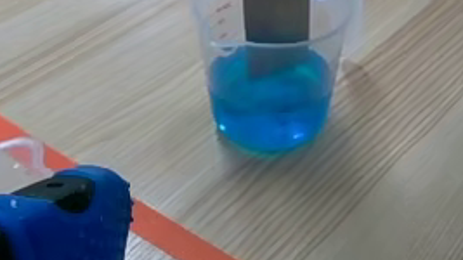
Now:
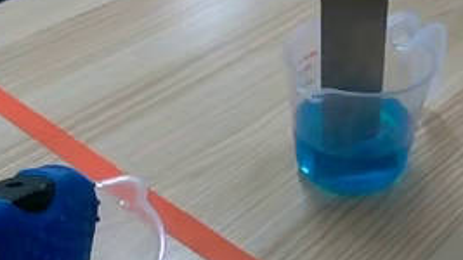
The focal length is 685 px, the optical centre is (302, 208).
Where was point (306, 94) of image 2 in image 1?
[218, 48]
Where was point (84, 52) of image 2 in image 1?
out of view
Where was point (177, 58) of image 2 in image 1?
[89, 16]
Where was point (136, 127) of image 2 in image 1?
[45, 90]
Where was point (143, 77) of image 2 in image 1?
[52, 37]
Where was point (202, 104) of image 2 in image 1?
[115, 64]
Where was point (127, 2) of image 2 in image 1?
out of view
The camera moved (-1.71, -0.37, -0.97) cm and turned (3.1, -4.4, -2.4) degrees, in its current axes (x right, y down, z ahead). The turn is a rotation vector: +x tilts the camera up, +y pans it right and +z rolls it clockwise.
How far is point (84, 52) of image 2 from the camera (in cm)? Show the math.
Match in image 1: out of view, so can't triangulate
Depth ≈ 57.1 cm
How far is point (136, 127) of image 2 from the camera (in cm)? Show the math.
Match in image 1: (45, 90)
Lens distortion: small
Without the rotation = (45, 90) rotated by (-3.1, 4.4, 2.4) degrees = (109, 121)
Parallax in x = 109 - 136 = -27 px
Pixels from centre = 109 - 302 = -193 px
Depth = (focal length * move right - pixels from centre * move ahead) / parallax = (685 * (-1.71) - (-193) * (-0.97)) / (-27) = (-1171.35 - 187.21) / (-27) = -1358.56 / (-27) = 50.3 cm
